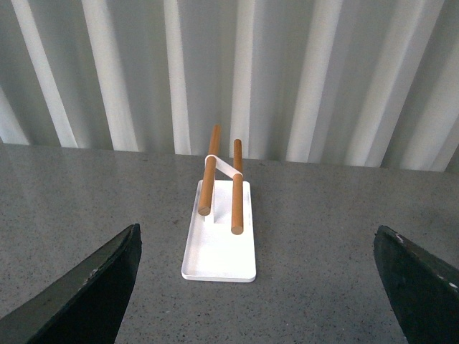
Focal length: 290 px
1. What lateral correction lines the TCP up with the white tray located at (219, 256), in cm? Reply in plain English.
The left/right gap between the gripper fingers and the white tray located at (219, 256) measures 2.4cm left.
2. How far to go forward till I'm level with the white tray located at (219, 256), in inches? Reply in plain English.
Along the gripper's pointing direction, the white tray located at (219, 256) lies ahead of the fingertips by 9.6in.
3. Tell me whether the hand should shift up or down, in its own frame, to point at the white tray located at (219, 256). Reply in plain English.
In gripper coordinates, the vertical direction toward the white tray located at (219, 256) is down.
